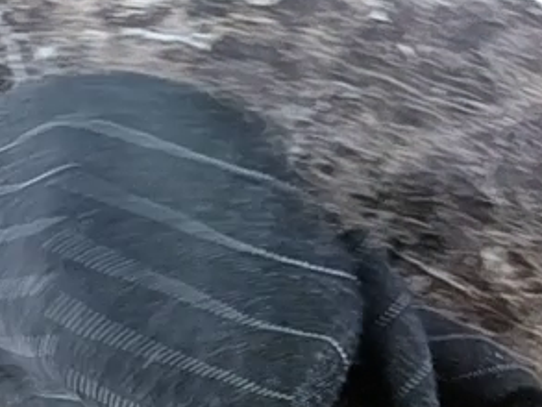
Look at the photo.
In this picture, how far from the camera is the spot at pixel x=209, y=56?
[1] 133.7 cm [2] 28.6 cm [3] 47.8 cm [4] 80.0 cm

2

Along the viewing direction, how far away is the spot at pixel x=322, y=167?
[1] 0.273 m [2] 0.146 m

1

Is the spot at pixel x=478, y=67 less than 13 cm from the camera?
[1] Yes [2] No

2

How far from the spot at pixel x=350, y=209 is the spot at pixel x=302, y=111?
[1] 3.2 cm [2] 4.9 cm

2

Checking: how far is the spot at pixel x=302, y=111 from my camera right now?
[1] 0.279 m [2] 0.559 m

1

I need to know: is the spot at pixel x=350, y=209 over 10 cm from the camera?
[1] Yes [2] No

1

